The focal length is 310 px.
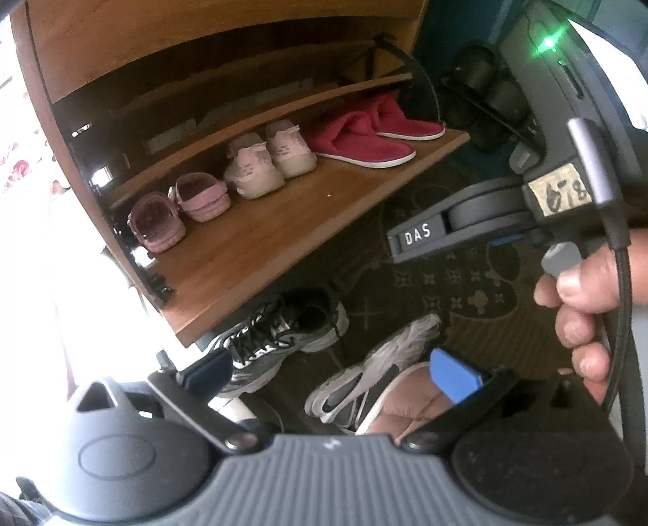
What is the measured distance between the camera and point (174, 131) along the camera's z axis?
0.523m

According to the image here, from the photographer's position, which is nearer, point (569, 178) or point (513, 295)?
point (569, 178)

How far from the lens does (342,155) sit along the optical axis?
0.450m

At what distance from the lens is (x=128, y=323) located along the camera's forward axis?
1.510 feet

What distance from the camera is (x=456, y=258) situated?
624 millimetres

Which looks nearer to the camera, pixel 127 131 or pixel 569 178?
pixel 569 178

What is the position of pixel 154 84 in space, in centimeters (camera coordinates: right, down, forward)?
(-29.4, -31.3, 40.4)

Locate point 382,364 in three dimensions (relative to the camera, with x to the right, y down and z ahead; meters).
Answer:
(0.079, 0.138, 0.394)

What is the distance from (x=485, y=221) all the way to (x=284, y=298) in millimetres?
350

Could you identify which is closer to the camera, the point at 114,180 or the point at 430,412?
the point at 430,412

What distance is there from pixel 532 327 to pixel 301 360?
0.501 m

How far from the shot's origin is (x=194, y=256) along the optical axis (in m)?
0.335

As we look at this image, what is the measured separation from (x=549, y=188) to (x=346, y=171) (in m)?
0.362

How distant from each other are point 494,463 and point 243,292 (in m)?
0.256

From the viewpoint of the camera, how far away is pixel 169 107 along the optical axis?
0.355 m

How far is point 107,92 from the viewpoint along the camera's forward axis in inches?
13.38

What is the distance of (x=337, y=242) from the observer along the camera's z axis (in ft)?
1.992

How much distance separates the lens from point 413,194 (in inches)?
28.15

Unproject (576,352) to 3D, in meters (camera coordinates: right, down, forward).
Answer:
(0.111, 0.038, 0.096)

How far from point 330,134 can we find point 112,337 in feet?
1.703

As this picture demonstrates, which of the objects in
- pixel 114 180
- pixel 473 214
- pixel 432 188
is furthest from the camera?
pixel 432 188

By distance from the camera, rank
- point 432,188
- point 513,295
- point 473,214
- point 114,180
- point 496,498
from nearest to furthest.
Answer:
1. point 496,498
2. point 473,214
3. point 114,180
4. point 513,295
5. point 432,188

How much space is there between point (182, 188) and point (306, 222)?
22.0cm
